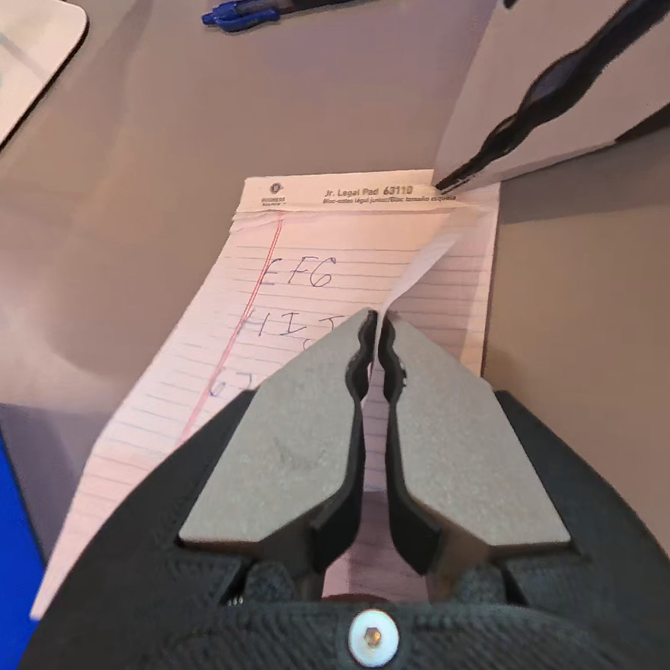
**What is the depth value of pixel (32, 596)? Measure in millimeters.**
That's 192 mm.

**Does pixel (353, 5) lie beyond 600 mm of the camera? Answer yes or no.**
No

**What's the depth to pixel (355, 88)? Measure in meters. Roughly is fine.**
Somewhere near 0.22 m.

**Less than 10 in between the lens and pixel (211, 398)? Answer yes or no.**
Yes

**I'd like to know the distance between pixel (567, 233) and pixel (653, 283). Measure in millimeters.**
Just about 36 mm.

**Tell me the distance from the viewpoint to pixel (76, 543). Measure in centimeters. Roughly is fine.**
Somewhere near 20 cm.

